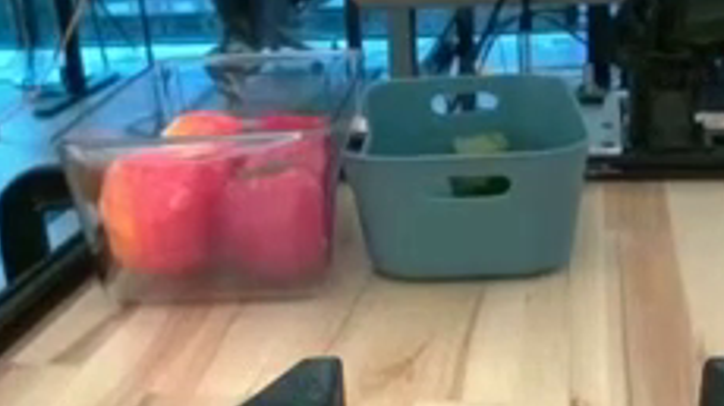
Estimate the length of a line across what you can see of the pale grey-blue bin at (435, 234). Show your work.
Actual size ≈ 13.3 cm
Edges: (347, 177), (583, 177)
Apparent size = 583 − 347 = 236 px
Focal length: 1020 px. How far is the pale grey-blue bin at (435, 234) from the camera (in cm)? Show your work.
Distance from the camera = focal length × actual size / apparent size = 1020 × 13.3 / 236 = 57.5 cm
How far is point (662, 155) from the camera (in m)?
0.749
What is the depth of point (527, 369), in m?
0.495
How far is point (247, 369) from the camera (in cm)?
51.0
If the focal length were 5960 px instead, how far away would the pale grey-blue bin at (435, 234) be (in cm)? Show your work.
Distance from the camera = focal length × actual size / apparent size = 5960 × 13.3 / 236 = 335.9 cm
